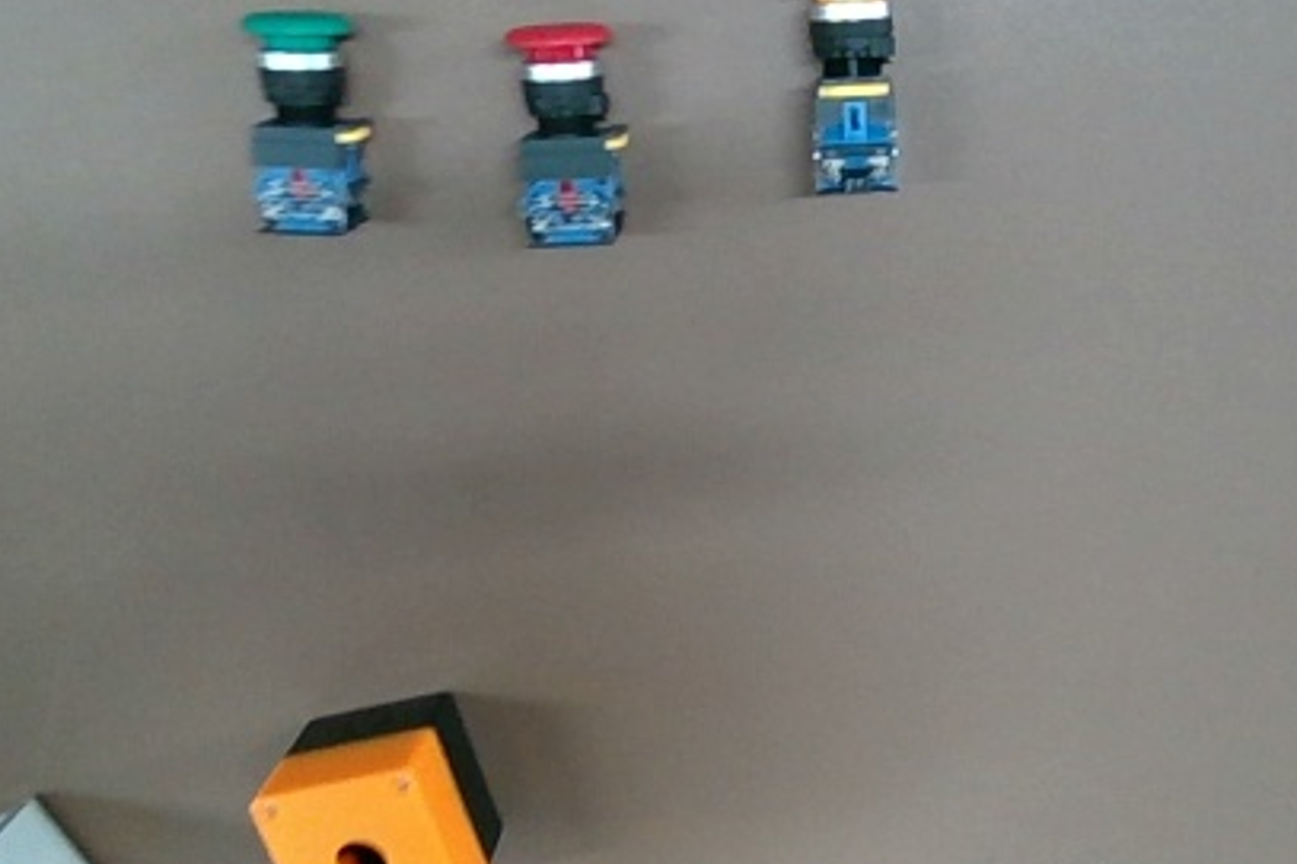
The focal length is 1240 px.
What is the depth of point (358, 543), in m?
0.530
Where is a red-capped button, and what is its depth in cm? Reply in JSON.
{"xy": [546, 39], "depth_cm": 43.2}
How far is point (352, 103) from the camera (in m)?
0.469
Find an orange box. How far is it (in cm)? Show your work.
Pixel: (377, 817)
Opposite edges: (269, 848), (490, 800)
Size in the image = √((490 - 269)² + (848 - 800)²) = 226 px
Actual size ≈ 9.4 cm
Depth = focal length × actual size / size in the image = 1240 × 9.4 / 226 = 51.6 cm
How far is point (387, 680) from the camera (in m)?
0.552
